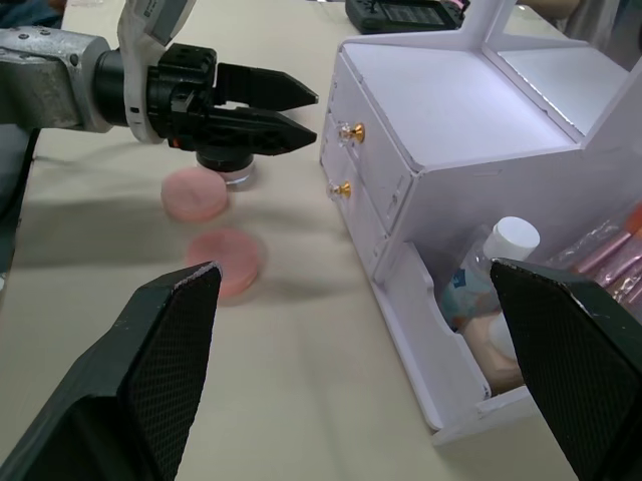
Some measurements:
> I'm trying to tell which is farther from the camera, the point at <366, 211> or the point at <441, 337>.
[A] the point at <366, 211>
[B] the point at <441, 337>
A
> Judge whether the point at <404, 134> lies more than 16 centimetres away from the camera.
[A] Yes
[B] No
A
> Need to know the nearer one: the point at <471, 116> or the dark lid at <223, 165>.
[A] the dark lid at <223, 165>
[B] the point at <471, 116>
B
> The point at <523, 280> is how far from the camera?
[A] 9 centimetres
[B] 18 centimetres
A
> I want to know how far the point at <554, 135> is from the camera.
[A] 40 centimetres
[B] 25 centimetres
B
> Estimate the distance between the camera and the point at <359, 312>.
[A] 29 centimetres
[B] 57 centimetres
A
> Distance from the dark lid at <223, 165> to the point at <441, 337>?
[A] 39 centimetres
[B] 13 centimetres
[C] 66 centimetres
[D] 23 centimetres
D
